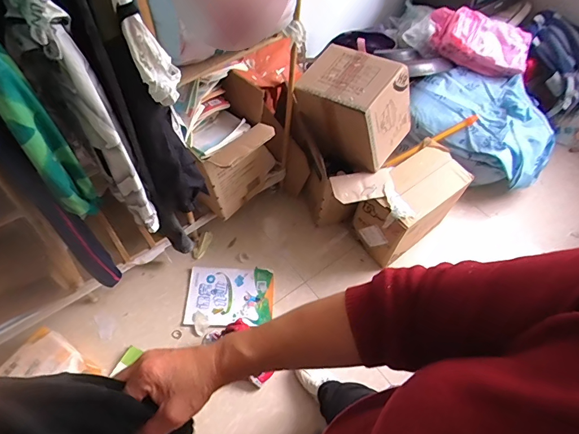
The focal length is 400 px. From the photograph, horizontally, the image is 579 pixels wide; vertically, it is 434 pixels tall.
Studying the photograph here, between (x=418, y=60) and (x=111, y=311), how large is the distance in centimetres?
179.8

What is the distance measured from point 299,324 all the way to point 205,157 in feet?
2.944

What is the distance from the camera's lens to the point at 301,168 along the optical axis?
1569 millimetres

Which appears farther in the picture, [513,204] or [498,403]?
[513,204]

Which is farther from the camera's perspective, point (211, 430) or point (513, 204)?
point (513, 204)

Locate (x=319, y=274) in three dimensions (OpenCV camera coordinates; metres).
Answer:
(0.117, 0.223, 1.537)

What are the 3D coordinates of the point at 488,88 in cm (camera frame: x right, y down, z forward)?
(100.9, -65.2, 200.0)

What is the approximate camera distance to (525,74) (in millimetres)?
2276

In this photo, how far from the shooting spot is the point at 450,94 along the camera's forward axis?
1926mm

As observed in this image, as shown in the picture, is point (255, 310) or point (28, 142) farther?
point (255, 310)

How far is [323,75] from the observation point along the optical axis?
49.82 inches

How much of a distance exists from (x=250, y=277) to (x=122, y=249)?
464 millimetres

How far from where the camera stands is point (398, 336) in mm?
343

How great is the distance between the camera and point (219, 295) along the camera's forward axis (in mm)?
1443

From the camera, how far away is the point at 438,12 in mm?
2096

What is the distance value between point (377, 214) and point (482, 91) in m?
1.044

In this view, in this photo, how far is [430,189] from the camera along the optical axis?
61.82 inches

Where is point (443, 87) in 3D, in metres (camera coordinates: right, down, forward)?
(0.744, -0.626, 1.913)

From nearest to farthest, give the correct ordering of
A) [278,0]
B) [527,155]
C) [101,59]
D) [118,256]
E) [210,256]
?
[101,59] < [278,0] < [118,256] < [210,256] < [527,155]

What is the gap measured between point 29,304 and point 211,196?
688 mm

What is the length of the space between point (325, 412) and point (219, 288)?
55.9 centimetres

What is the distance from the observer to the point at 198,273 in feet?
4.864

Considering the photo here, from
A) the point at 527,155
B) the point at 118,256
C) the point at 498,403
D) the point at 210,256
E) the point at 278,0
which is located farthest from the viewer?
the point at 527,155
